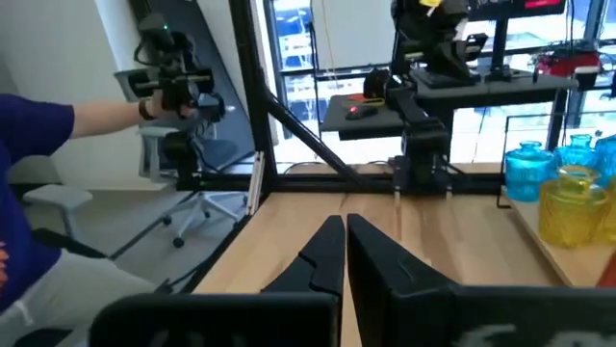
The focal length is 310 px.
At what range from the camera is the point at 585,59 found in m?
2.186

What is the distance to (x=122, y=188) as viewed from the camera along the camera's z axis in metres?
3.131

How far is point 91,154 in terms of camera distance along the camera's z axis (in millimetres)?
3031

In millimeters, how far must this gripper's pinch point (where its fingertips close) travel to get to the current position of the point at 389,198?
609

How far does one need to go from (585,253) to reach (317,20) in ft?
10.490

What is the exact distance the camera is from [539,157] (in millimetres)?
509

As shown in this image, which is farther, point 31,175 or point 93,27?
point 31,175

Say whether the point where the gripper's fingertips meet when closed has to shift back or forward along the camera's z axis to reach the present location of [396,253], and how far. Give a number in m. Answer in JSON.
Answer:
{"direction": "back", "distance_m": 0.035}

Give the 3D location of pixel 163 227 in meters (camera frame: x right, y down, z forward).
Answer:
(-1.158, 0.414, 2.373)

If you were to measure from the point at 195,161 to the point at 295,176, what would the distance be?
27.2 cm

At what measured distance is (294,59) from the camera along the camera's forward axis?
11.089 ft

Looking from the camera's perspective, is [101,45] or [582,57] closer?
[582,57]

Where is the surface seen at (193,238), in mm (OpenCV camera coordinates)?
(-852, 457, 2195)

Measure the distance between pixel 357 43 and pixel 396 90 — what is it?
8.314 feet

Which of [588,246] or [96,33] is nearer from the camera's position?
[588,246]

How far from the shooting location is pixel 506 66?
1.110m

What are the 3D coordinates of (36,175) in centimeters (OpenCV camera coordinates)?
(-294.9, 2.5, 326.8)

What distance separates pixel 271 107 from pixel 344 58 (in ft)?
8.997

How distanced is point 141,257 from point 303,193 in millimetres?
1776

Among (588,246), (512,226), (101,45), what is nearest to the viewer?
(588,246)

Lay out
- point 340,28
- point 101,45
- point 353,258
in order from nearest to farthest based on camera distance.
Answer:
point 353,258 → point 101,45 → point 340,28

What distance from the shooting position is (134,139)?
286.8cm

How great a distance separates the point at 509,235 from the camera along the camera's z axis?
52.6 cm

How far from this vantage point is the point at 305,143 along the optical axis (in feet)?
2.342

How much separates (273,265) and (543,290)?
516 mm

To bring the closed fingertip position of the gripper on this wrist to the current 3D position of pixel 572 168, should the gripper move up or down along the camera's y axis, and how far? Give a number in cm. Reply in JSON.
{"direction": "up", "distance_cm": 2.6}

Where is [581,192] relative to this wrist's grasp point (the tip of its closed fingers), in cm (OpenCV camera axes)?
(33.0, 0.5, 28.6)
